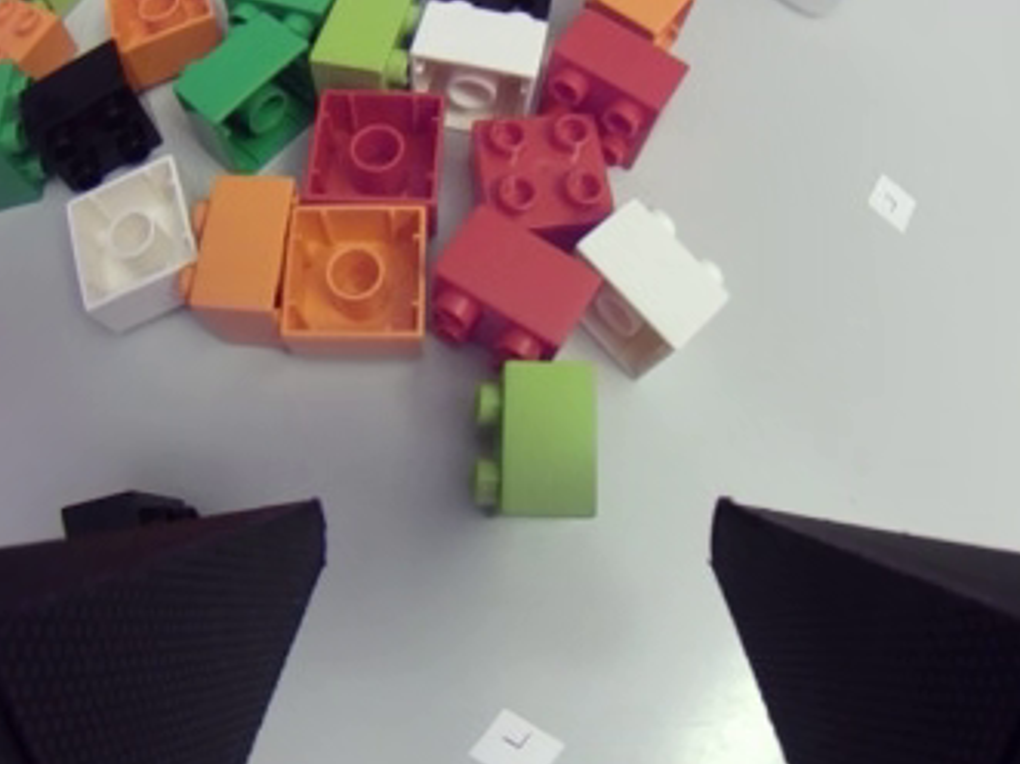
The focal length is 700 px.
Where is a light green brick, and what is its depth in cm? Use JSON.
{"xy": [537, 408], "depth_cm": 13.9}
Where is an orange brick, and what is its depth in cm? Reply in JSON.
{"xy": [167, 32], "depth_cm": 16.3}
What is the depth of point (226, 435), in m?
0.160
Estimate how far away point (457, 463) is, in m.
0.166
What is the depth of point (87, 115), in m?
0.148
